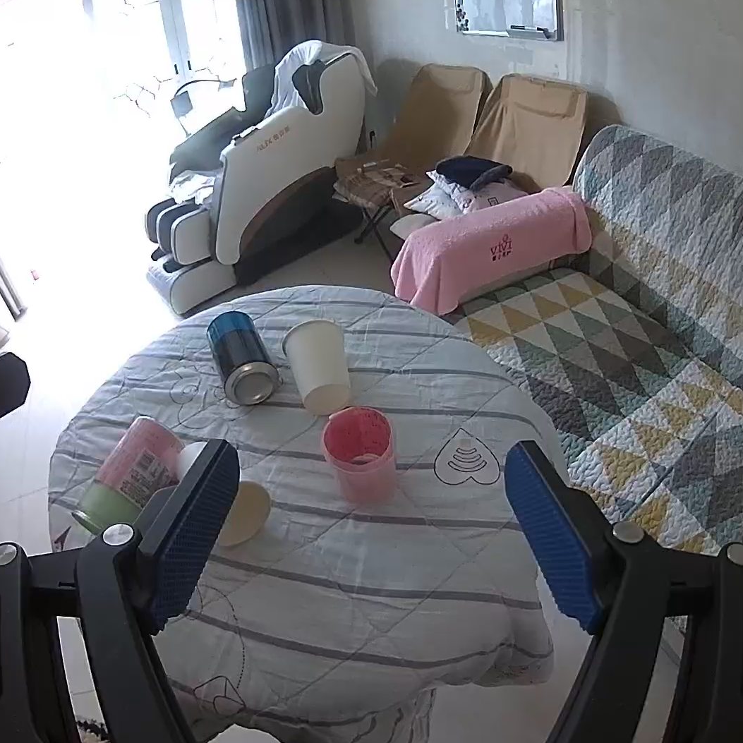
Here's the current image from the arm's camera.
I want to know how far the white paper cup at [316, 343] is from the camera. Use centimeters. Approximately 47.6 centimeters.
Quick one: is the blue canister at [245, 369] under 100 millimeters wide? Yes.
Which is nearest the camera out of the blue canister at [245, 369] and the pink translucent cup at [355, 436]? The pink translucent cup is in front.
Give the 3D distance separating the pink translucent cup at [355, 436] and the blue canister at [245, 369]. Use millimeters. About 151 millimeters apart.
